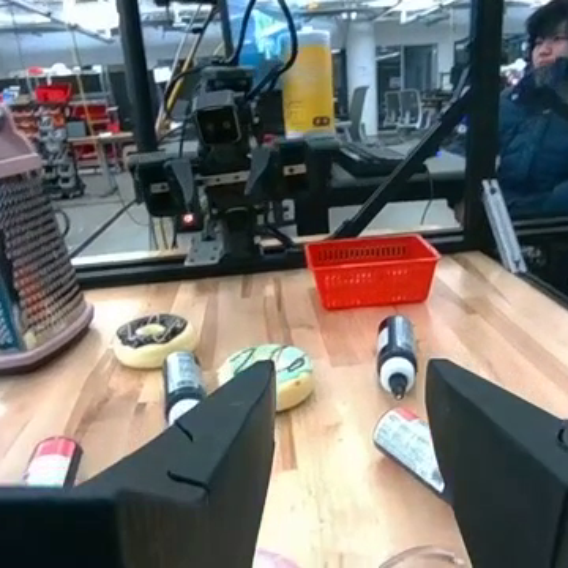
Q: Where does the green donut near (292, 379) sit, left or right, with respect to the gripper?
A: left
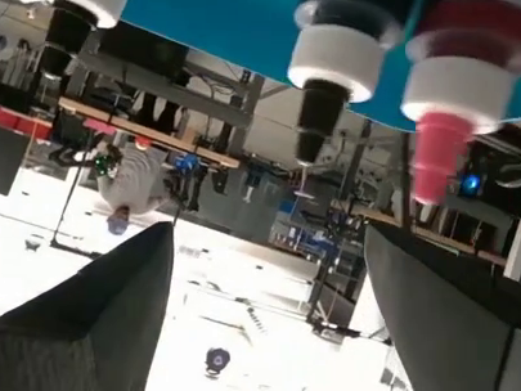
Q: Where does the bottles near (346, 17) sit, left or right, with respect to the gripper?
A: right
